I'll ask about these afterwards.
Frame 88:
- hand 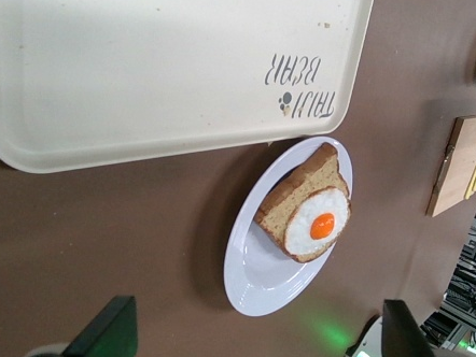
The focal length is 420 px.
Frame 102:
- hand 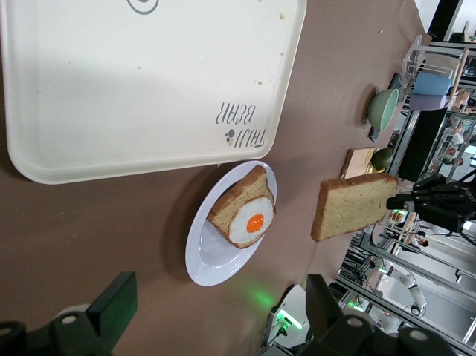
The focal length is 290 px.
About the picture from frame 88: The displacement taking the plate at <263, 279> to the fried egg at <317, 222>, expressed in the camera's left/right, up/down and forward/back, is 6.3 centimeters to the right, 6.6 centimeters up and 0.1 centimeters back.
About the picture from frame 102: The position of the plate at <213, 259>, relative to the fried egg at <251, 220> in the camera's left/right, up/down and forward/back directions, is 6.2 centimeters to the left, 6.5 centimeters down and 0.1 centimeters forward.
